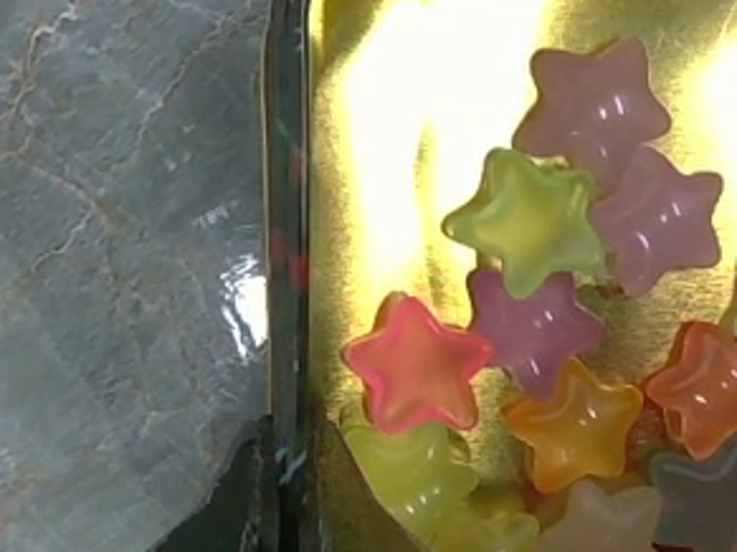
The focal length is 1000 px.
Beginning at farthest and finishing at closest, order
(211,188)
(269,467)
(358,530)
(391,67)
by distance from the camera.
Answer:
(211,188)
(391,67)
(269,467)
(358,530)

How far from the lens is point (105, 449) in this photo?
0.617 ft

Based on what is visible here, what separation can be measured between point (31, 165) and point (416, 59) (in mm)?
77

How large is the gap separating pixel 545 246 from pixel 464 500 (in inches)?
1.64

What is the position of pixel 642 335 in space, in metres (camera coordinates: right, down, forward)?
(0.042, 0.009, 0.157)

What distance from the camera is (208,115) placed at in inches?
7.03

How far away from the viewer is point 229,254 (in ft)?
0.598

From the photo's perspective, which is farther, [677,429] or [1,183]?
[1,183]

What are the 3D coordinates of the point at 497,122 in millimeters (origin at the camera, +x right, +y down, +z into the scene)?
(19, -23, 150)

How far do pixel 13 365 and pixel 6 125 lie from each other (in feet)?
0.149

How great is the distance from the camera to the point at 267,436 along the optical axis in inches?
5.28

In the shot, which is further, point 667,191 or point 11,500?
point 11,500

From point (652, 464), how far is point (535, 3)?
0.241ft

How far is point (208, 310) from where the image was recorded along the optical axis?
0.603 feet

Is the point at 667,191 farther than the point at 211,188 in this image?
No

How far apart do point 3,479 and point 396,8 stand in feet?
0.384

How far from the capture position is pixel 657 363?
158mm

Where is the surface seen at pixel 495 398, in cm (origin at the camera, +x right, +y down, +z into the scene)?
(1.9, 1.9, 15.5)

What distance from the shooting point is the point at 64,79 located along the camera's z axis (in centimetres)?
17.8

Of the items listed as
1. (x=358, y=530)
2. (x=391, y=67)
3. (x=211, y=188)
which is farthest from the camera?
(x=211, y=188)

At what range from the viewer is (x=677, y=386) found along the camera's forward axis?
158 mm

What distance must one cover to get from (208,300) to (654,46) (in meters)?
0.088

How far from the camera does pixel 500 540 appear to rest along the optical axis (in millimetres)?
158
